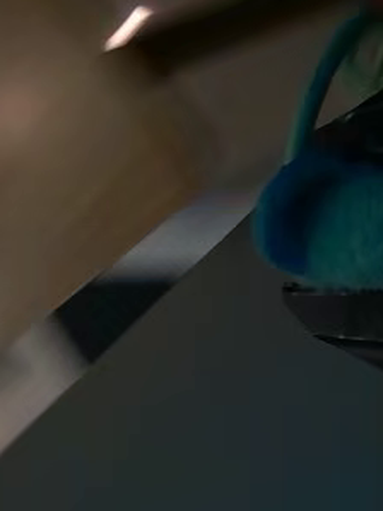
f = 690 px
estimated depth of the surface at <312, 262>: 3.4 inches
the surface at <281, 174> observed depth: 3.5 inches
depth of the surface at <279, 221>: 3.5 inches
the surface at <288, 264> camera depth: 3.5 inches
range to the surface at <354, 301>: 3.2 inches
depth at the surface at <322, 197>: 3.4 inches
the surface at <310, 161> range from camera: 3.4 inches
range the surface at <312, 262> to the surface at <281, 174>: 0.5 inches
